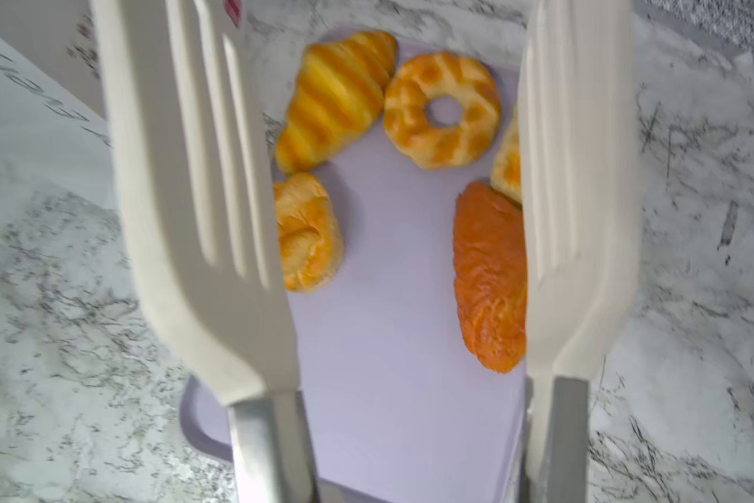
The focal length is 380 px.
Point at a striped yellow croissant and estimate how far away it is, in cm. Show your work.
Pixel: (347, 68)
Edge pixels: (294, 90), (378, 116)
Size in pixels = √((378 - 294)² + (116 - 90)²) = 88 px
Physical size ≈ 7.1 cm
Depth = focal length × physical size / size in pixels = 380 × 7.1 / 88 = 30.7 cm
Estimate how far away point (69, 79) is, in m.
0.199
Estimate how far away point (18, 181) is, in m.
0.358
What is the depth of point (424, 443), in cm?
30.7
